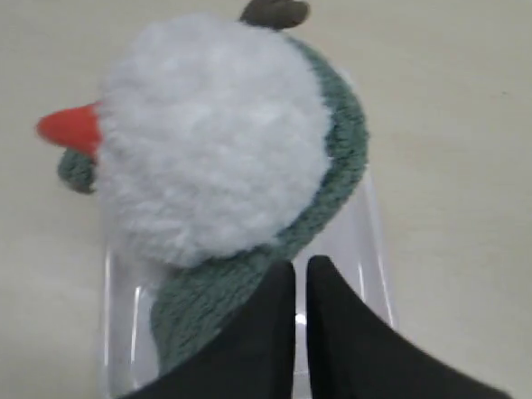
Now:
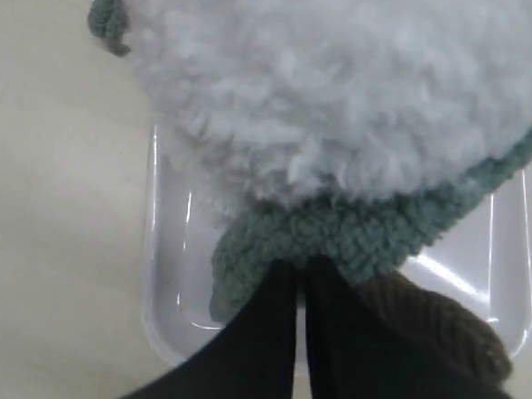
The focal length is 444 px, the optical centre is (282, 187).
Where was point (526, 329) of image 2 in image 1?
hidden
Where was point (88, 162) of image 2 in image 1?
[56, 274]
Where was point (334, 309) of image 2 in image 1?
on the gripper
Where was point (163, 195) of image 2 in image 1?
[116, 293]
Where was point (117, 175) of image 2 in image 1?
[79, 282]
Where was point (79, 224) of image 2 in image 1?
[49, 324]
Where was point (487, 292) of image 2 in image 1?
hidden
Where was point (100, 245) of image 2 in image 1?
[66, 338]
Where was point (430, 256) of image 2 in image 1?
hidden
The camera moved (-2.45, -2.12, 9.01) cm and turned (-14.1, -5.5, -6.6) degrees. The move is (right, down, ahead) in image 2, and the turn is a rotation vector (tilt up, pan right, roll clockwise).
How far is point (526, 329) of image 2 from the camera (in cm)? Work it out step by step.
Match in image 1: hidden, so can't triangulate
Depth by eye: about 23.4 cm
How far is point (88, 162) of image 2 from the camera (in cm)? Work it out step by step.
Match in image 1: (56, 274)
Lens distortion: small
Corrected for the turn = (56, 274) rotated by (14.1, 5.5, 6.6) degrees = (108, 140)
Parallax in y = 140 - 162 = -22 px
Pixels from centre = 140 - 187 = -47 px
Depth = (focal length * move down - pixels from centre * move ahead) / parallax = (444 * (-2.12) - (-47) * 9.01) / (-22) = (-941.28 - (-423.47)) / (-22) = -517.81 / (-22) = 23.5 cm
